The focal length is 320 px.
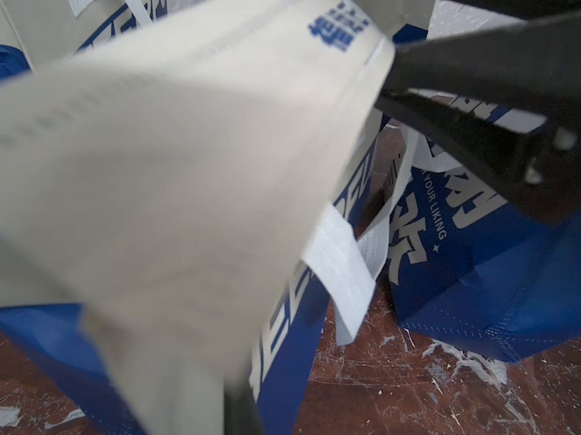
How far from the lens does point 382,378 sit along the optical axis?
311 millimetres

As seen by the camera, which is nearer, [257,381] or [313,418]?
[257,381]

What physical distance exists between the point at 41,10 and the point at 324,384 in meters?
0.31

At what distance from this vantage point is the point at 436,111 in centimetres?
11.8

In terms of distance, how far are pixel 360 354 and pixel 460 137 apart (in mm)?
245

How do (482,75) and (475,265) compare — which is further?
(475,265)

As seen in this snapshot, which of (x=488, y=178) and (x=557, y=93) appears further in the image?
(x=488, y=178)

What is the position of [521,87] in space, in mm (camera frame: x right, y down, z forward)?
(50, -27, 81)

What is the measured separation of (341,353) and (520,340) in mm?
144

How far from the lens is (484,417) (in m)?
0.33

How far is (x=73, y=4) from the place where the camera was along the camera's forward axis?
0.494 feet

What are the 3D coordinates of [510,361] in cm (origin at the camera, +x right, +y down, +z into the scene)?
(19.8, 12.5, 35.0)

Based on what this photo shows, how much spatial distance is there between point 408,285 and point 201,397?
28.4 cm

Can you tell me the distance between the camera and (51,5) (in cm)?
13.6

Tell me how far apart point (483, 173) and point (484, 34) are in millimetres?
45

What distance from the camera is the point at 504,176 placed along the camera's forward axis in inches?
4.62

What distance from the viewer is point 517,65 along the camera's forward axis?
82 mm

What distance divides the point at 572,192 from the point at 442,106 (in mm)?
41

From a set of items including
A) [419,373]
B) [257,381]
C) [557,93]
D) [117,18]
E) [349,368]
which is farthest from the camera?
[419,373]

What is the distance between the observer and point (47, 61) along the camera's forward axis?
0.457 ft

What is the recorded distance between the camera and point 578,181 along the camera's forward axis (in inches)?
3.91

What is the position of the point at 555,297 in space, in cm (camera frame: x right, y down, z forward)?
(18.3, 5.2, 27.2)

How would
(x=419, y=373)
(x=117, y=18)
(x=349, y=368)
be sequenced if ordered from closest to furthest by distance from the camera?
(x=117, y=18)
(x=349, y=368)
(x=419, y=373)
